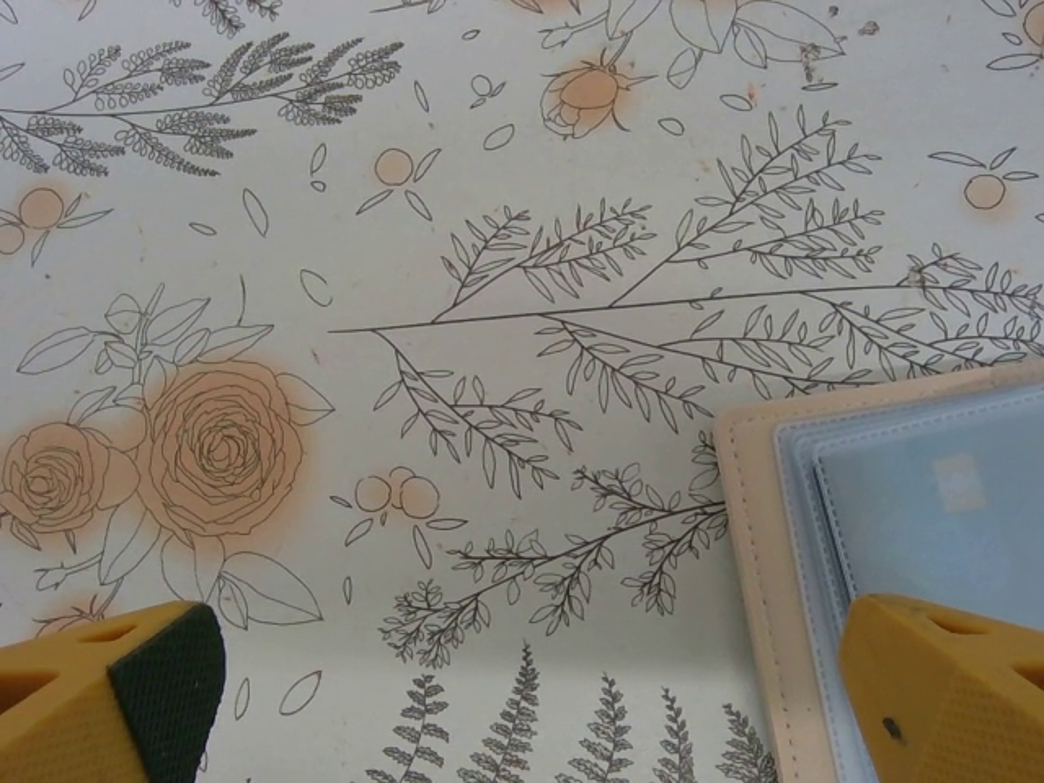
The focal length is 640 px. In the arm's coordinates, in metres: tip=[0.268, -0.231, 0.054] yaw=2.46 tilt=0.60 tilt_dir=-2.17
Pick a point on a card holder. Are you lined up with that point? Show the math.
Card holder: at (914, 506)
Going straight down, the gripper lands at: (540, 585)
Offset right in the picture ≈ 0.077 m
Offset up in the picture ≈ 0.016 m
Picture right, in the arm's axes = (cos(yaw), sin(yaw)) = (cos(2.46), sin(2.46)) = (-0.777, 0.630)
Picture up, in the arm's axes = (-sin(yaw), cos(yaw)) = (-0.630, -0.777)
Move = offset right · picture right + offset up · picture up = 0.077 · (-0.777, 0.630) + 0.016 · (-0.630, -0.777) = (-0.070, 0.036) m
Target = tip + move = (0.268, -0.231) + (-0.070, 0.036) = (0.198, -0.195) m
Distance to move = √((-0.070)² + 0.036²) = 0.079 m
Lined up (within 0.02 m)? 0.079 ≥ 0.02, so no
